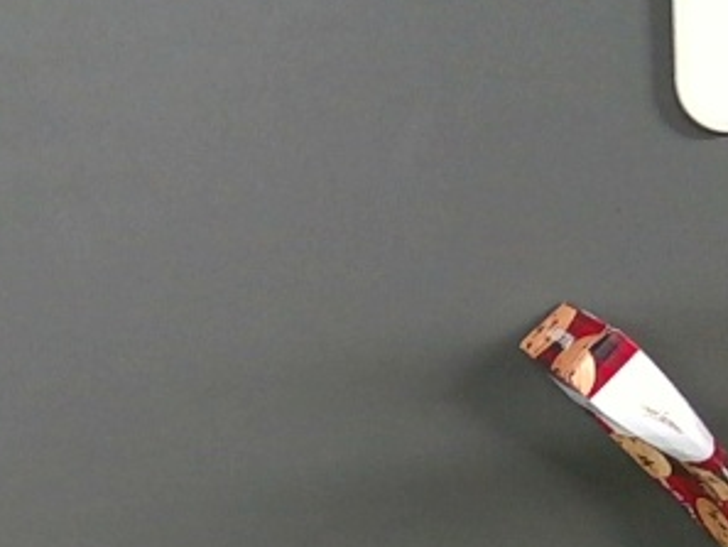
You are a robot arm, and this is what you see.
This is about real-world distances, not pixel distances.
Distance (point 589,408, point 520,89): 19.2 centimetres.
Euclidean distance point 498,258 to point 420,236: 5.2 centimetres.
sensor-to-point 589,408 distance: 56.3 centimetres.
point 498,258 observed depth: 61.3 centimetres.
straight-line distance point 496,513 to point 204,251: 26.7 centimetres.
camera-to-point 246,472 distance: 62.6 centimetres.
